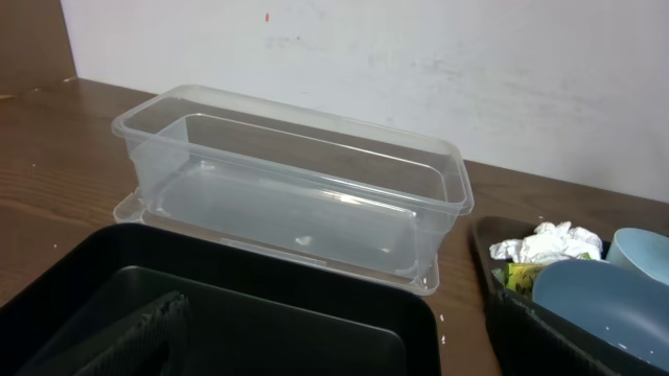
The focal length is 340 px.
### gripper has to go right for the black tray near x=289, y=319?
nope

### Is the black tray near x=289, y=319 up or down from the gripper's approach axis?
Move down.

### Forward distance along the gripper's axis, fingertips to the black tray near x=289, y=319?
13.0 cm or so.

